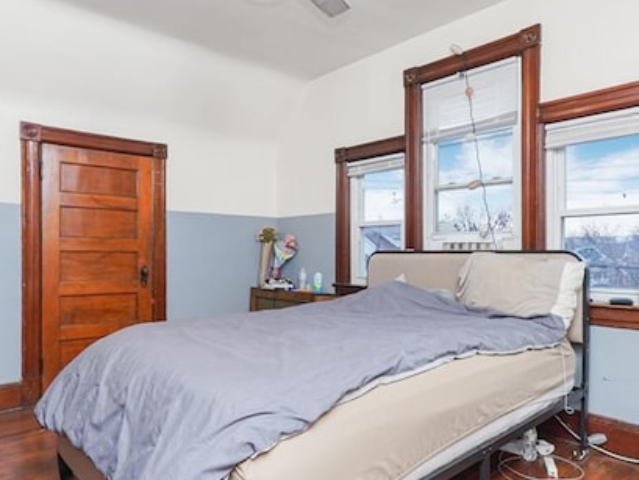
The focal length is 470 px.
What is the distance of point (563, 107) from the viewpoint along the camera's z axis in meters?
2.64

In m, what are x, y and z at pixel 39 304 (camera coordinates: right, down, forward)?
(-1.99, 0.46, 3.41)

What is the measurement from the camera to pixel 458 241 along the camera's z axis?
3199 millimetres

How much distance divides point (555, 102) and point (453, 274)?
1.16 meters

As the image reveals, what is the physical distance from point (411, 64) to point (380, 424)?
9.42 ft

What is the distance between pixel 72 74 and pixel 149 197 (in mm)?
1031

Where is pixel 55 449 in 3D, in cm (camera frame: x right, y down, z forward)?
(-144, 115, 257)

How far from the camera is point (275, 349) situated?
5.45ft

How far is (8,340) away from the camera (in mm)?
3283

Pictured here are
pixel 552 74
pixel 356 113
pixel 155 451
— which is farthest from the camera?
pixel 356 113

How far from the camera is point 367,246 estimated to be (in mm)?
3965

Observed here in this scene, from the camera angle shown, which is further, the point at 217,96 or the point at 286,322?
the point at 217,96

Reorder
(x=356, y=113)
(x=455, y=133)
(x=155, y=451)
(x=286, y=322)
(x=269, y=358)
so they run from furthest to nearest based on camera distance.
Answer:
1. (x=356, y=113)
2. (x=455, y=133)
3. (x=286, y=322)
4. (x=269, y=358)
5. (x=155, y=451)

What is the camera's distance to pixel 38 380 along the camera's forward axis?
11.1 feet

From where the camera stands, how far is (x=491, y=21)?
302 cm

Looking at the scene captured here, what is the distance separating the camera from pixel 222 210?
4.40m

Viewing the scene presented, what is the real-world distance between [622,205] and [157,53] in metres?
3.27

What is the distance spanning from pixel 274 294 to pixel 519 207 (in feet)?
7.38

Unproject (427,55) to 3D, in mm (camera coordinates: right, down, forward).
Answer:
(782, -1322, 3375)

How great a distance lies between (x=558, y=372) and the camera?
83.8 inches

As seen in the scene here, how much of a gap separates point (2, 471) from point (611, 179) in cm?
350

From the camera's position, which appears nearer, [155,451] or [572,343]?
[155,451]

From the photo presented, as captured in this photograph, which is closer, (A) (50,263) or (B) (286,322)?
(B) (286,322)
